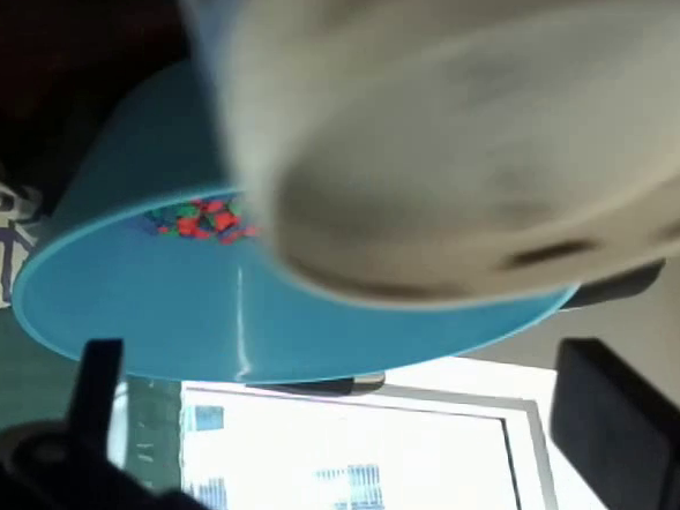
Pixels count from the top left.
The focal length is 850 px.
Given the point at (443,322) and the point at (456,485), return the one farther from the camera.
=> the point at (456,485)
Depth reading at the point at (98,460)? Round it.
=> around 11 centimeters
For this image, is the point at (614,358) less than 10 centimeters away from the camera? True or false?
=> false
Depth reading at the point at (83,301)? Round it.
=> around 30 centimeters
